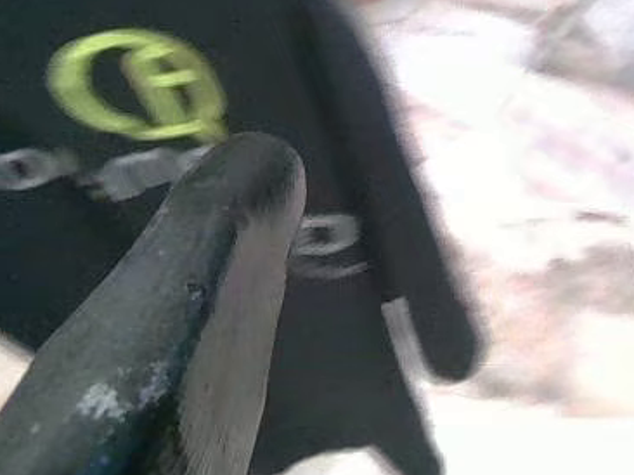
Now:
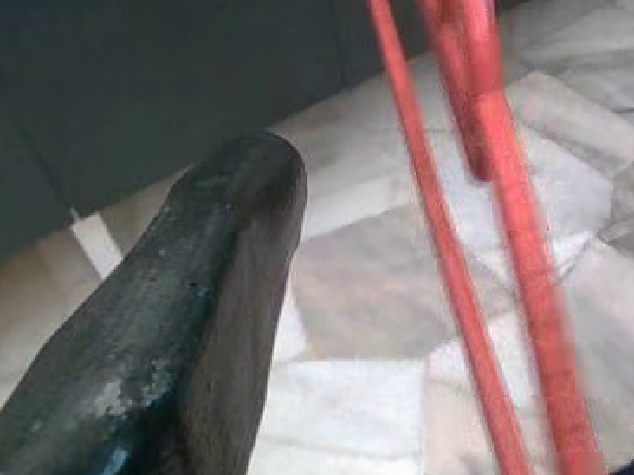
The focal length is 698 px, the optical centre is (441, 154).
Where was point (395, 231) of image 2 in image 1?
hidden
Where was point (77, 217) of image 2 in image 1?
hidden
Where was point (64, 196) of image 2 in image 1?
hidden
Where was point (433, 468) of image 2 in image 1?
hidden
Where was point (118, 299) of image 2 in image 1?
on the gripper
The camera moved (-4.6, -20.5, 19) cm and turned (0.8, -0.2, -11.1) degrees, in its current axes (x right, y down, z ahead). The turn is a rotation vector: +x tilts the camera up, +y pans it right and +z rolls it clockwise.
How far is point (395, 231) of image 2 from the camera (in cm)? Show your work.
In image 1: hidden, so can't triangulate
Estimated depth ≈ 96.2 cm
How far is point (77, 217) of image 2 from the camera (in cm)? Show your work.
In image 1: hidden, so can't triangulate
Estimated depth ≈ 73.0 cm
